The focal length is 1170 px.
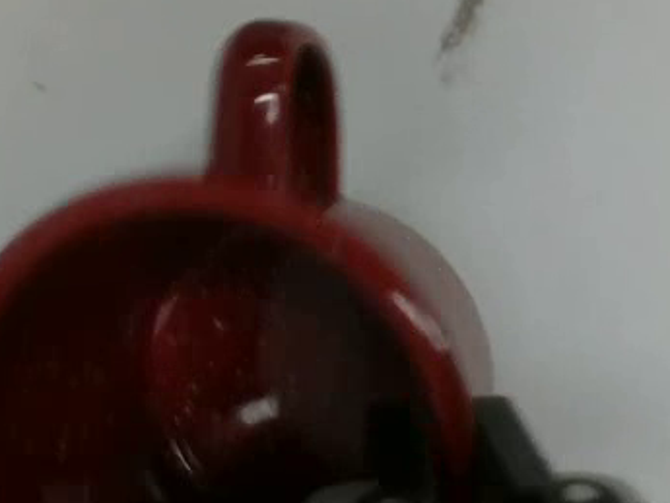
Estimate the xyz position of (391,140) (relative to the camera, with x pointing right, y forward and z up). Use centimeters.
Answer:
(1.4, 28.8, 2.7)

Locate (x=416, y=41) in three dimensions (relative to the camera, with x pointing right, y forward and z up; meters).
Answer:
(0.019, 0.289, 0.050)

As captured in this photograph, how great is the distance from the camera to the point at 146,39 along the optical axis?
1.006 ft

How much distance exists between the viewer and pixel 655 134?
0.274 metres

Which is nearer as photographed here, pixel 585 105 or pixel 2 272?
pixel 2 272

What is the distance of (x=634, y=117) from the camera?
0.276m

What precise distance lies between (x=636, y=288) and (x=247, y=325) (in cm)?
8.9

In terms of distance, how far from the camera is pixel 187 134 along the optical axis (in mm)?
302

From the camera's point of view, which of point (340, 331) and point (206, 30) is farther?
point (206, 30)

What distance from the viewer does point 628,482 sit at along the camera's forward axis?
0.268 metres

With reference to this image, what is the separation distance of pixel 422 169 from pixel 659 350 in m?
0.069

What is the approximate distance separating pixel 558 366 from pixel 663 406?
24 millimetres

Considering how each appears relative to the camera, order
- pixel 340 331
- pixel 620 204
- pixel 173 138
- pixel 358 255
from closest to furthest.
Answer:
pixel 358 255, pixel 340 331, pixel 620 204, pixel 173 138

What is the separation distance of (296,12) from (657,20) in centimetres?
8.5

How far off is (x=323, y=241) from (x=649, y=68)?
0.127 m

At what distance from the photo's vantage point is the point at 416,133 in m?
0.287

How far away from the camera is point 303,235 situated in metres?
0.180

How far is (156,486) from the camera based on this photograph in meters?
0.247

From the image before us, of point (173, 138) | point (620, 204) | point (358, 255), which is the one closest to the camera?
point (358, 255)

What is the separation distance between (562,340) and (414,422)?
99 millimetres

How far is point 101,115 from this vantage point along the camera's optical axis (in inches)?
12.10

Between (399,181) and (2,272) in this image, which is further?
(399,181)

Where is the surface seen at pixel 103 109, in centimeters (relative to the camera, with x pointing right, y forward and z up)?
(-6.0, 30.7, 3.7)
